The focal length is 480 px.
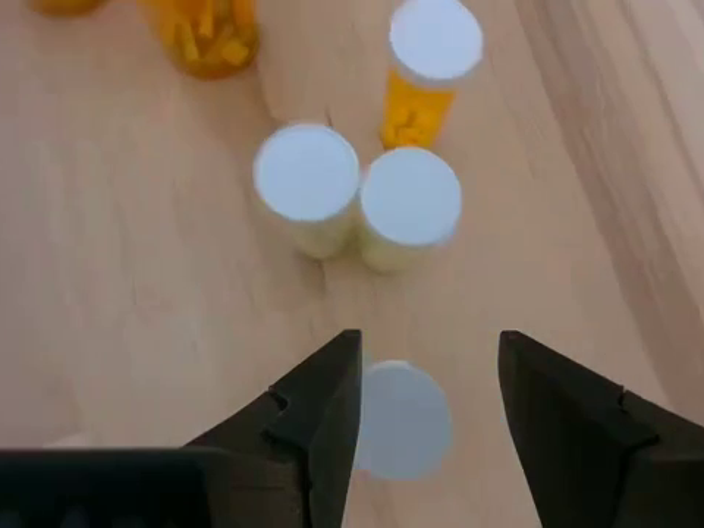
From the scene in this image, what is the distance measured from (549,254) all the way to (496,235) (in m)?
0.02

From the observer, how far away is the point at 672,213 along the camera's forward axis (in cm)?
18.6

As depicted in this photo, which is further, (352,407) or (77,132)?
(77,132)

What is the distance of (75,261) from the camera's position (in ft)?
0.58

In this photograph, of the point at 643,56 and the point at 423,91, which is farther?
the point at 643,56

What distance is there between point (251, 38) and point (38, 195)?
9.8cm

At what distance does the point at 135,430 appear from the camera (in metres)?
0.17

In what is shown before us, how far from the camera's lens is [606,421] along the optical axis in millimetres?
62

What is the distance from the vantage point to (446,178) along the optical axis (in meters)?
0.12

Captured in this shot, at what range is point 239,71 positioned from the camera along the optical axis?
19.3cm

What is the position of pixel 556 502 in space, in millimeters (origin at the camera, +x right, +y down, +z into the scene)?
(34, 40, 76)

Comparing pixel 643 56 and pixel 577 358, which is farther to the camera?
pixel 643 56

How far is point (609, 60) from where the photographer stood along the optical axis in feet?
0.65

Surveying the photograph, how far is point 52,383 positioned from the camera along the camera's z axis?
0.17m

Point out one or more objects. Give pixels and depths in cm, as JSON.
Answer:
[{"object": "white-capped medicine bottle", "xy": [402, 420], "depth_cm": 11.1}]

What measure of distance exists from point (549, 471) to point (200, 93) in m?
0.18

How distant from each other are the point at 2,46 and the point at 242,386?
0.526 feet

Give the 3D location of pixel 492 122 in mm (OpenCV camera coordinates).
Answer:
(58, -58, 192)
